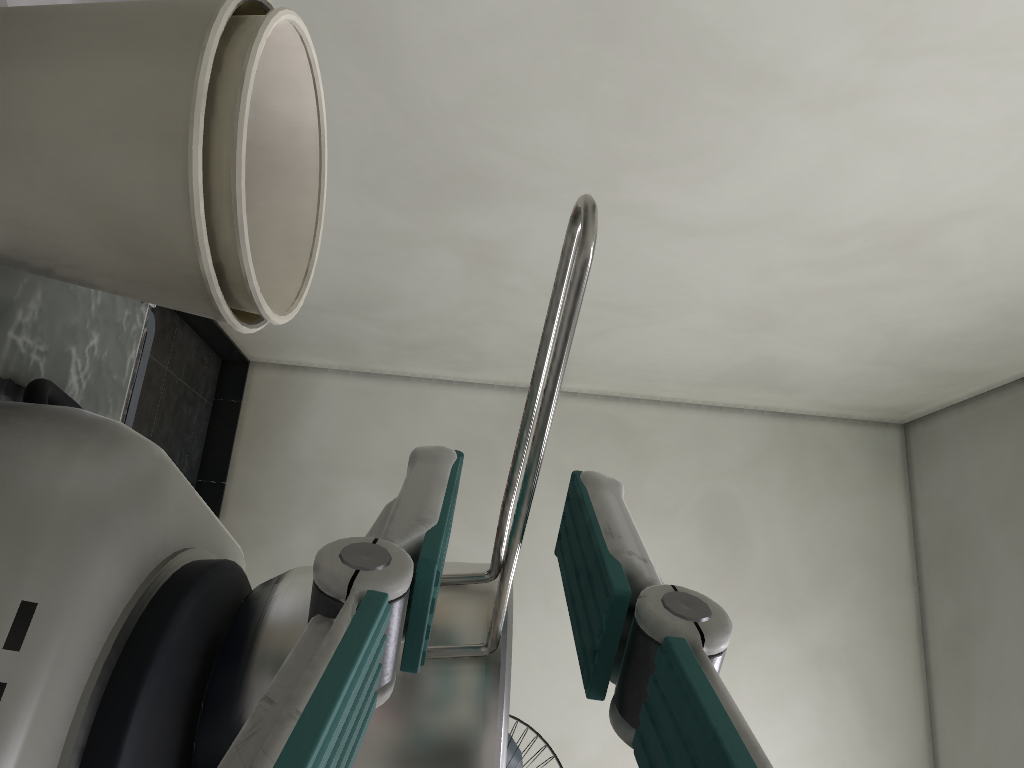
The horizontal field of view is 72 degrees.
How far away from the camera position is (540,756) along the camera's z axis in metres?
2.313

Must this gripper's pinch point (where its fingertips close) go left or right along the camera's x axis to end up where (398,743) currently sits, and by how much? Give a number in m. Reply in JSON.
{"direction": "left", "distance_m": 0.027}

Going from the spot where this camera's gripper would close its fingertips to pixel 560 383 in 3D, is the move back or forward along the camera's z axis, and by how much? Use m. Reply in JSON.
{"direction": "back", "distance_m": 0.026}

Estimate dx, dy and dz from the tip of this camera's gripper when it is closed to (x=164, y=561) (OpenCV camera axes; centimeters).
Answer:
(-8.9, 1.0, 1.3)

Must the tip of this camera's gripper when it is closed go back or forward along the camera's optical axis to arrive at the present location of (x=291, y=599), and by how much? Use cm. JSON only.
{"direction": "forward", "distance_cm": 2.6}

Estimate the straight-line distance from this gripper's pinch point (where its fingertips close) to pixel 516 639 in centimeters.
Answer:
239.3

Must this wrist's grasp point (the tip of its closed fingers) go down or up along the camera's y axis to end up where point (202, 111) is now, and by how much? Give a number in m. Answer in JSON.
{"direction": "up", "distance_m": 0.088}

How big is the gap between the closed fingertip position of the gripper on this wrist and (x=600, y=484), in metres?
0.025

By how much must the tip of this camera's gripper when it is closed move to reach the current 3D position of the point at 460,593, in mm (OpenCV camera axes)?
(-14, 23, 29)

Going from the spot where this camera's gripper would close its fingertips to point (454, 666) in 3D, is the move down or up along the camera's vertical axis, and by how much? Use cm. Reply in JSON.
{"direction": "down", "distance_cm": 3.5}

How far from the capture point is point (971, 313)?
177.8cm

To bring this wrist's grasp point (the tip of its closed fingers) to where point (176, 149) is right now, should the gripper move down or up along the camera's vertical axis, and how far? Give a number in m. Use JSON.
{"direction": "up", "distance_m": 0.081}

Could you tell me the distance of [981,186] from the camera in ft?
4.197

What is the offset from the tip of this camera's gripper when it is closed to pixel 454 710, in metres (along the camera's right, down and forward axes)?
(-0.014, 0.044, 0.004)

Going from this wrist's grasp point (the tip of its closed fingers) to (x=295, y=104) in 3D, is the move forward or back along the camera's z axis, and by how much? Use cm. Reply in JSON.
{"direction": "forward", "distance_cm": 2.8}

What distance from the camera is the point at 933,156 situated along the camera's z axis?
3.969 feet

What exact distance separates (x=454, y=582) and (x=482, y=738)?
4.2 centimetres

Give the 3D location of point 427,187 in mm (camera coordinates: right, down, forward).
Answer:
(-169, -394, 1421)

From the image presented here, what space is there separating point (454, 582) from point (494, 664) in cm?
2.8

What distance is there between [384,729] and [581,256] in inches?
4.79
